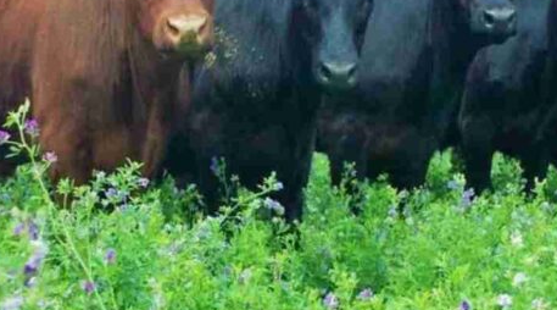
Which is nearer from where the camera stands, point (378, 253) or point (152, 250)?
point (152, 250)

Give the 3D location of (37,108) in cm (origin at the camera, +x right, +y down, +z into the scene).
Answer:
(-127, -25, 693)

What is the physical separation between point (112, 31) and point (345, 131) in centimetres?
295

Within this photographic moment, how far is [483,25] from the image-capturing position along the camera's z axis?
30.6 feet

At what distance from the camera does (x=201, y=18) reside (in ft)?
20.8

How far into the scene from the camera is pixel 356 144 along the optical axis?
944 cm

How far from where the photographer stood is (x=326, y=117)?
952cm

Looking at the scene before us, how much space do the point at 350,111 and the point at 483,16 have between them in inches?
45.8

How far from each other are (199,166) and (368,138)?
1630 mm

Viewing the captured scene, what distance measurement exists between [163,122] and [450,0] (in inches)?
143

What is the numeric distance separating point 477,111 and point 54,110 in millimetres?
5015

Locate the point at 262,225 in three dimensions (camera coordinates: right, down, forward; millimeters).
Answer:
(-78, 346, 6480)

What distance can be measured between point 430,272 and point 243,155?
2272 mm

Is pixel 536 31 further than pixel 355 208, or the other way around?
pixel 536 31

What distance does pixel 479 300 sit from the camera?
4.14 meters

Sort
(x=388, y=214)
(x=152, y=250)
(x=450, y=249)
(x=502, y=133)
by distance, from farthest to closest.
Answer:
1. (x=502, y=133)
2. (x=388, y=214)
3. (x=450, y=249)
4. (x=152, y=250)

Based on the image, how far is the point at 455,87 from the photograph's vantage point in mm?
9767

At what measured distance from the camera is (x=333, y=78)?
7.59m

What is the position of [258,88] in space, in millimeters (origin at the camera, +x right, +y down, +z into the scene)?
(-121, -414, 8181)

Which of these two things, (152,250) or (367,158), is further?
(367,158)

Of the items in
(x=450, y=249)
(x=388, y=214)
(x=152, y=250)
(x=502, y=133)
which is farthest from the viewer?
(x=502, y=133)

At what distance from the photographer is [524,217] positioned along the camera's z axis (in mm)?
6820

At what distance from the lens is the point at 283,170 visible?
8.20m
